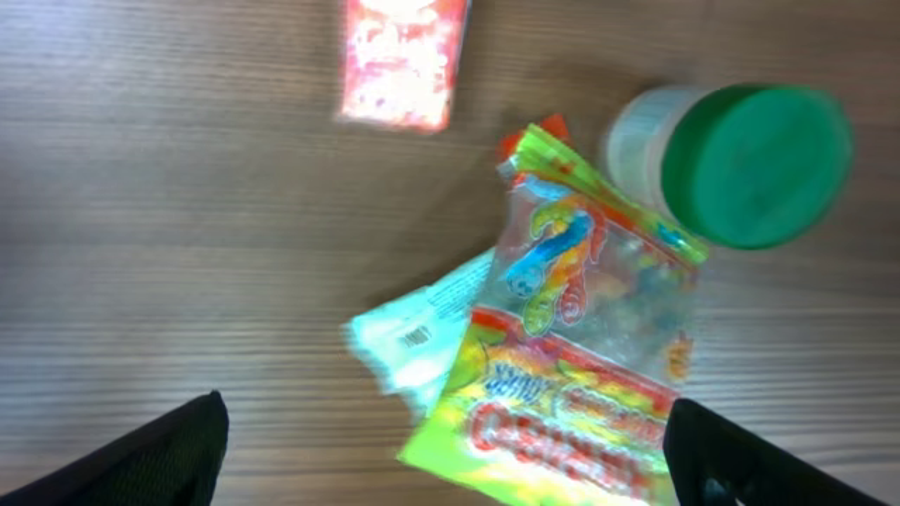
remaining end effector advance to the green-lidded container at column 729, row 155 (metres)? approximately 0.106 m
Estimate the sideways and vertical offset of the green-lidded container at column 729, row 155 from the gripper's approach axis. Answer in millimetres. right 110 mm; up 32 mm
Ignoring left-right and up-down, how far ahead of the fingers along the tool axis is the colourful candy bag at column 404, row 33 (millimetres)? approximately 146 mm
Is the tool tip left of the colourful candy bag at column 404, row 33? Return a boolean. false
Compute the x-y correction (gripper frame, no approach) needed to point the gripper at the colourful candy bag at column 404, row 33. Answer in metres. left 0.019 m; up 0.076 m
